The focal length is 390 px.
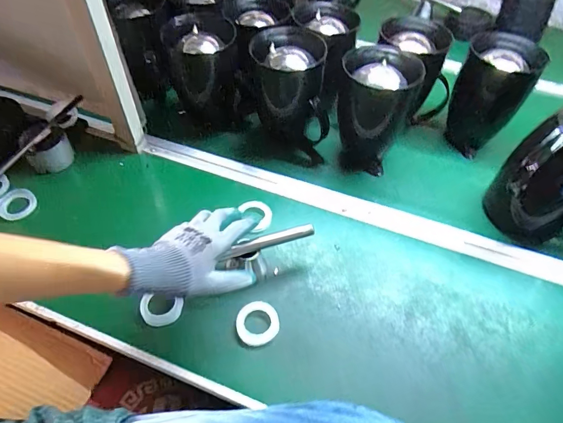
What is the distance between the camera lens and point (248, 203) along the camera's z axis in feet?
2.174

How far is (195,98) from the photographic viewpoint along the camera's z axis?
0.788 metres

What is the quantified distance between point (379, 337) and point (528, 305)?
0.232m

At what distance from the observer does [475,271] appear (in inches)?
24.05

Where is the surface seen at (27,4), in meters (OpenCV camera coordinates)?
(-0.397, -0.323, 0.610)

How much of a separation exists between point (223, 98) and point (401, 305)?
50.7 centimetres

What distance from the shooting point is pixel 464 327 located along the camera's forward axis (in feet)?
1.817

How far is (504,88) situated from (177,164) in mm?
618

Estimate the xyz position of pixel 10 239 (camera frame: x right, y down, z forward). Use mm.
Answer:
(-254, 27, 365)

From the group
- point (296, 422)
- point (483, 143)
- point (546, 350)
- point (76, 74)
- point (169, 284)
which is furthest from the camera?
point (483, 143)

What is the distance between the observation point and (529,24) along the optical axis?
102.3 cm

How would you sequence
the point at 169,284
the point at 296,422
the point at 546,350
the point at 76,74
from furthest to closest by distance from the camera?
the point at 76,74 → the point at 546,350 → the point at 169,284 → the point at 296,422

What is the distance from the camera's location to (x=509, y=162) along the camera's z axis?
2.072 ft

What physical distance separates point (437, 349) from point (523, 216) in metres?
0.275

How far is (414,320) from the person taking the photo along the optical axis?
556 mm

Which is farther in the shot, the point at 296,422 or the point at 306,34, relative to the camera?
the point at 306,34

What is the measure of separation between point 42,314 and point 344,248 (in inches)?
17.74

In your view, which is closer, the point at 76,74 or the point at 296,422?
the point at 296,422

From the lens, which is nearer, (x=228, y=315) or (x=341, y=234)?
(x=228, y=315)

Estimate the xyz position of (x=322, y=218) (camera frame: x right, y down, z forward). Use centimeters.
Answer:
(6.9, 1.2, 66.4)

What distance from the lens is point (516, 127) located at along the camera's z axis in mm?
739

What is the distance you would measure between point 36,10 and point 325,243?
58.4 cm

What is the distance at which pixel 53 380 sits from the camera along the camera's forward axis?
0.539 meters
